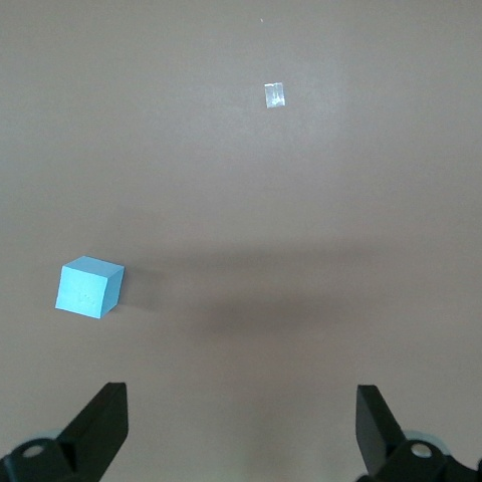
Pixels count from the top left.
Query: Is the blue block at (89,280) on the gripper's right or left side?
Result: left
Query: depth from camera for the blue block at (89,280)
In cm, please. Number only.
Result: 50.9
